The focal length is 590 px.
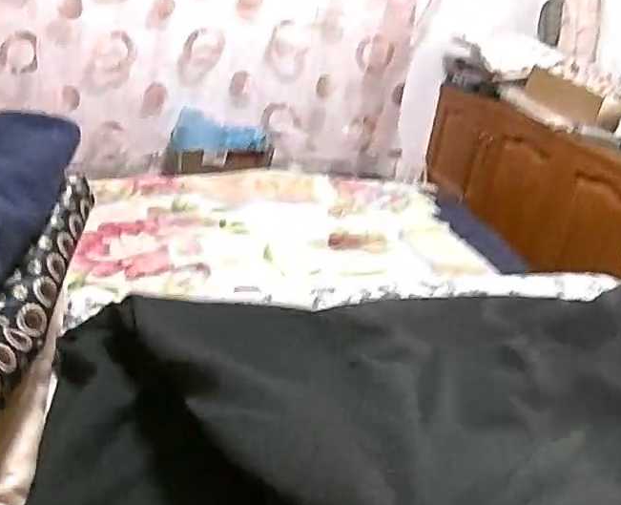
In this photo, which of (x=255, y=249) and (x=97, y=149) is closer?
(x=255, y=249)

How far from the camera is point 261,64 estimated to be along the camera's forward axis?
80.77 inches

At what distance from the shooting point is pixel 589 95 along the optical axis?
1713 mm

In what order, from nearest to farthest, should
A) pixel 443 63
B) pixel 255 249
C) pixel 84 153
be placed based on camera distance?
pixel 255 249 < pixel 84 153 < pixel 443 63

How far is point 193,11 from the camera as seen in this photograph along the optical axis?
74.62 inches

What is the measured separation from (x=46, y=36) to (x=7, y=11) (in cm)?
17.4

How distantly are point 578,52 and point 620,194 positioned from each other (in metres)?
0.80

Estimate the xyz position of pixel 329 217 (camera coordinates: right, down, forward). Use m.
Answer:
(0.042, -0.081, 1.344)

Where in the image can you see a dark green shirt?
(541, 420)

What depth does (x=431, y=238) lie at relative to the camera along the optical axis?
1.33 m

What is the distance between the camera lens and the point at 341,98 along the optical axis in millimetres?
2182

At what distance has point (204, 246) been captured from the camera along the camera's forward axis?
3.693 feet

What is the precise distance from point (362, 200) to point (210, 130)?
30.91 inches

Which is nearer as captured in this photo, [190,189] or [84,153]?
[190,189]

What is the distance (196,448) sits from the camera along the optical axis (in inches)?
9.54

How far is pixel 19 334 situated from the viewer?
0.24 m

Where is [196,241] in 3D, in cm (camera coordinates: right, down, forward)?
(-22.4, -2.5, 113.8)

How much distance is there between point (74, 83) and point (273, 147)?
0.77 m
